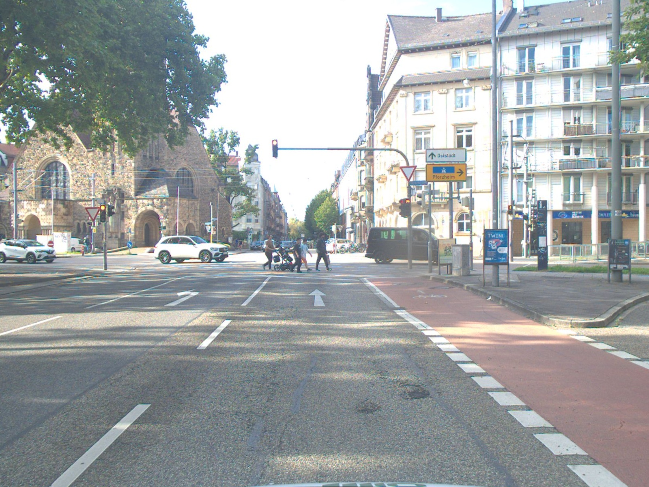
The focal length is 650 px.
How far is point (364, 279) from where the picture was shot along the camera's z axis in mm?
23500

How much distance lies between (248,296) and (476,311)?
592 centimetres

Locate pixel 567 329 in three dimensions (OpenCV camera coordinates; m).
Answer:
(4.01, 1.35, 10.72)

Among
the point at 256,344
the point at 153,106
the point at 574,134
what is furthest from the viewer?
the point at 574,134

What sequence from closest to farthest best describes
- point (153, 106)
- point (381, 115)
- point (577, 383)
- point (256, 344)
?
point (577, 383), point (256, 344), point (153, 106), point (381, 115)

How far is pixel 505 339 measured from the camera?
9725 millimetres

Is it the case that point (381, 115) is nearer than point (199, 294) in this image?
No

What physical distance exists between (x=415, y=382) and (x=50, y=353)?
16.1 feet

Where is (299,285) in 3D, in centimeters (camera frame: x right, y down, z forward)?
(-79, 126, 2043)

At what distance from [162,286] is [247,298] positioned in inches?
247

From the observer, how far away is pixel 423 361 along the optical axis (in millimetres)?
8040

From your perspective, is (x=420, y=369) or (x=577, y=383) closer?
(x=577, y=383)

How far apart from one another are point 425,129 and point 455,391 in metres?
56.8

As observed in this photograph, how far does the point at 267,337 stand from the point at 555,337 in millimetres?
4364

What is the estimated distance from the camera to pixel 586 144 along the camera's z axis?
185ft

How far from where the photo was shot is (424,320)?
38.9 feet

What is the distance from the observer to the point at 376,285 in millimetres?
20831

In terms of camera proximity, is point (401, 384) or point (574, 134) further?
point (574, 134)

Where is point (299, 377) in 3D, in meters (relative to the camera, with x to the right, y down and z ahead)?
(-0.27, 1.40, 7.19)

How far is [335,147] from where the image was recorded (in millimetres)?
31731

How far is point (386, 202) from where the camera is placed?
66027 millimetres

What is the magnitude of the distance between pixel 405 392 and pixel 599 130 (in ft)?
184

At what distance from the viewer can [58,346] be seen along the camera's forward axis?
9.28 m
